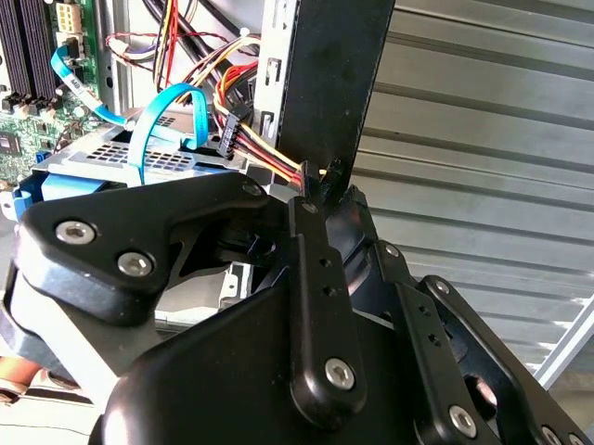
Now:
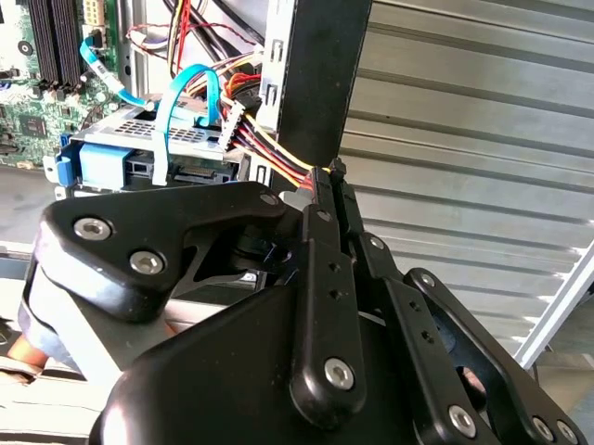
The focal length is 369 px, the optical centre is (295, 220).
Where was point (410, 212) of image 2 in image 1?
[420, 235]
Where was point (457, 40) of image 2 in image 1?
[475, 50]
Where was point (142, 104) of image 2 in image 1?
[122, 123]
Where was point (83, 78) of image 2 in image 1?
[59, 91]
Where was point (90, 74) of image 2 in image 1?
[66, 87]
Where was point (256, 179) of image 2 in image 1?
hidden
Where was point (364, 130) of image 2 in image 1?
[370, 147]
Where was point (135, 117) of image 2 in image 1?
[114, 138]
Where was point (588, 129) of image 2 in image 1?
out of view
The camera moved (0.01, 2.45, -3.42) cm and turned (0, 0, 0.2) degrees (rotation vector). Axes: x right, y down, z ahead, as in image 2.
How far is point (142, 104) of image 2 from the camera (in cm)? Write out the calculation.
In image 1: (122, 123)
Lens distortion: small
With the camera's turn undone = (122, 123) rotated by (0, 0, -0.2) degrees = (122, 124)
Parallax in x = 122 - 142 = -20 px
Pixels from centre = 122 - 295 = -173 px
Depth = (focal length * move right - pixels from centre * move ahead) / parallax = (369 * 0.01 - (-173) * (-3.42)) / (-20) = (3.69 - 591.66) / (-20) = -587.97 / (-20) = 29.4 cm
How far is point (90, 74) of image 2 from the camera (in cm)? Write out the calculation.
In image 1: (66, 87)
Lens distortion: small
With the camera's turn undone = (66, 87) rotated by (0, 0, -0.2) degrees = (66, 88)
Parallax in x = 66 - 90 = -24 px
Pixels from centre = 66 - 295 = -229 px
Depth = (focal length * move right - pixels from centre * move ahead) / parallax = (369 * 0.01 - (-229) * (-3.42)) / (-24) = (3.69 - 783.18) / (-24) = -779.49 / (-24) = 32.5 cm
